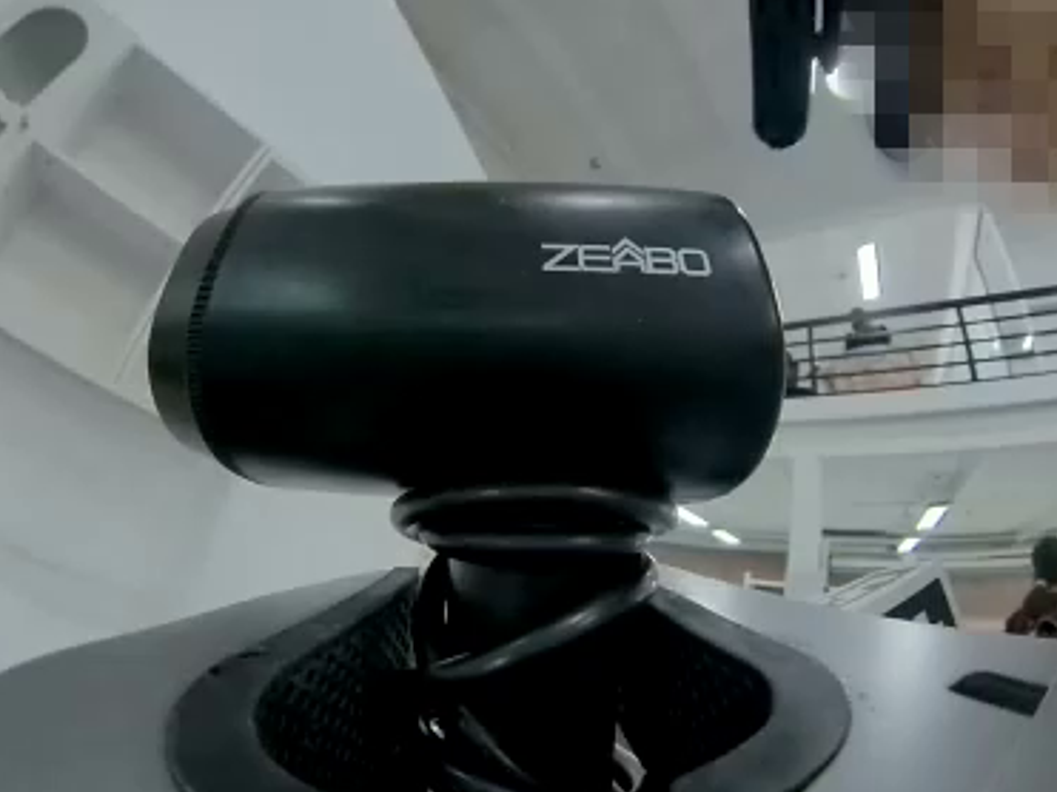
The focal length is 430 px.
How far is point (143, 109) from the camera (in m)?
0.771
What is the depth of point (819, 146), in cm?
365.5
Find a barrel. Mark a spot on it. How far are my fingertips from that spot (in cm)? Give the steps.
Where the fingertips would meet: pixel (522, 558), depth ≈ 11.0 cm
Barrel: pixel (474, 343), depth ≈ 8.3 cm
Ahead = object depth - fingertip depth = 8.3 - 11.0 = -2.7 cm
Right of the fingertips ≈ -1.2 cm
Down from the fingertips ≈ -5.7 cm
Total distance = √(ahead² + right² + down²) = √((-2.7)² + (-1.2)² + (-5.7)²) = 6.4 cm
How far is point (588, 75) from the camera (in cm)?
375.2
